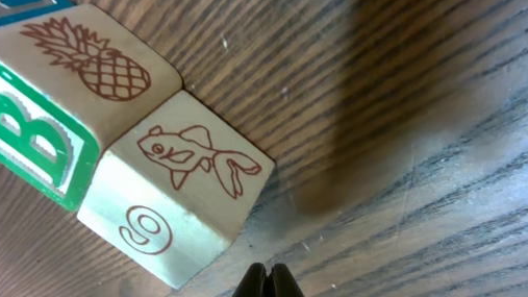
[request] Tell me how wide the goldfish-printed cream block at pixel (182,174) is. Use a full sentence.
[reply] The real-world width of the goldfish-printed cream block at pixel (182,174) is close to 3.0 cm.
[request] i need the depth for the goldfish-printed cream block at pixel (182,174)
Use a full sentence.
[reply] The distance from the camera to the goldfish-printed cream block at pixel (182,174) is 7.0 cm.
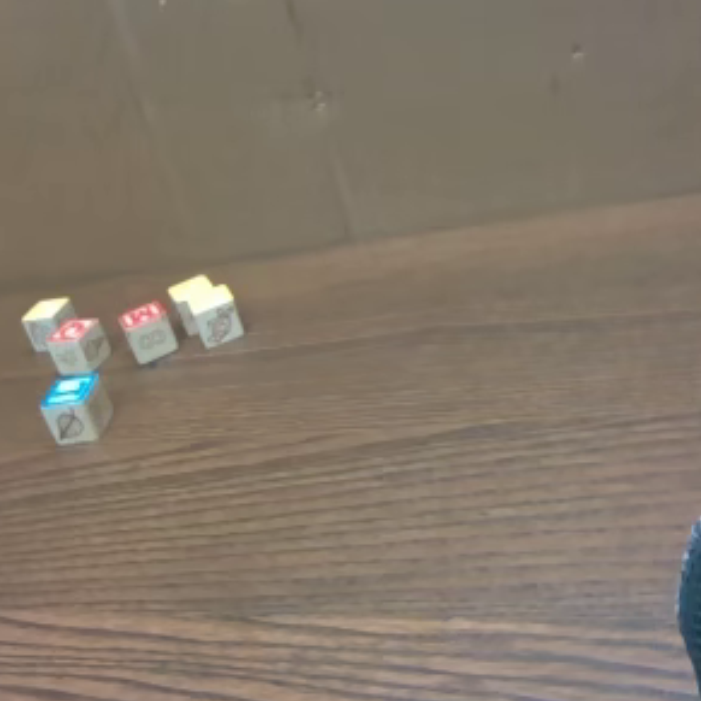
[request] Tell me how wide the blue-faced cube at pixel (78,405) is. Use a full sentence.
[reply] The real-world width of the blue-faced cube at pixel (78,405) is close to 4.2 cm.
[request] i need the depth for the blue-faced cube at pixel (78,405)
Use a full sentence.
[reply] The distance from the camera to the blue-faced cube at pixel (78,405) is 47.3 cm.
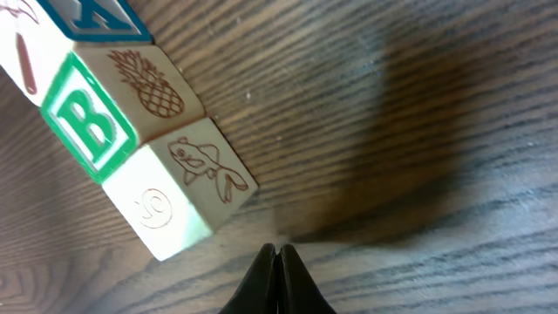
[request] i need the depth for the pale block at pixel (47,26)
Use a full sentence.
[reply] The distance from the camera to the pale block at pixel (47,26) is 7.3 cm.
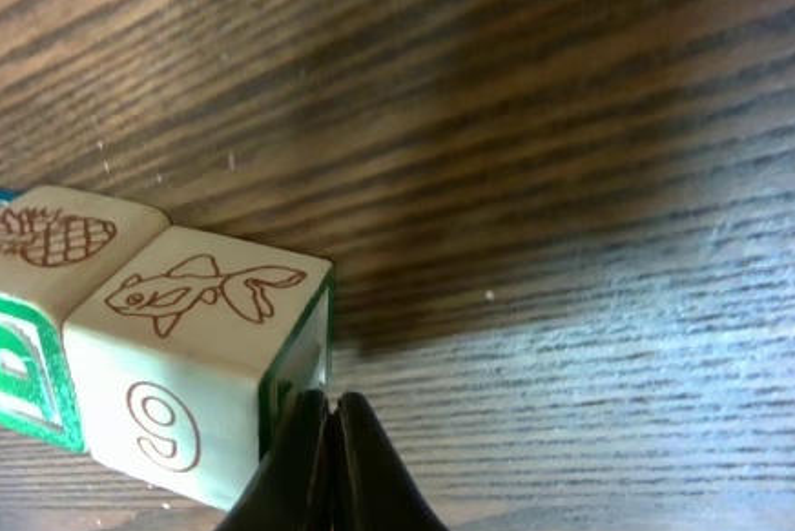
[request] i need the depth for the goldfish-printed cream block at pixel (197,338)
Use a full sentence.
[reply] The distance from the camera to the goldfish-printed cream block at pixel (197,338) is 8.1 cm.
